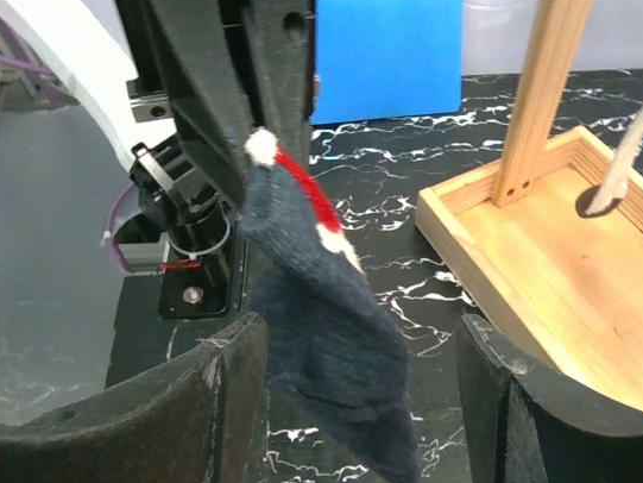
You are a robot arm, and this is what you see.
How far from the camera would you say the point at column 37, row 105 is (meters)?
Approx. 0.773 m.
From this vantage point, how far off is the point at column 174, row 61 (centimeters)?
Approx. 19.2 cm.
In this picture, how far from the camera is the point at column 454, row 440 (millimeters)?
Approx. 438 mm.
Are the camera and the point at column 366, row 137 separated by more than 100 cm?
Nope.
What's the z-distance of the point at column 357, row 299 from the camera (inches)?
Approx. 6.0 in.
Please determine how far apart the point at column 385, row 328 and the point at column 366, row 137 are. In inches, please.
Approx. 21.7 in.
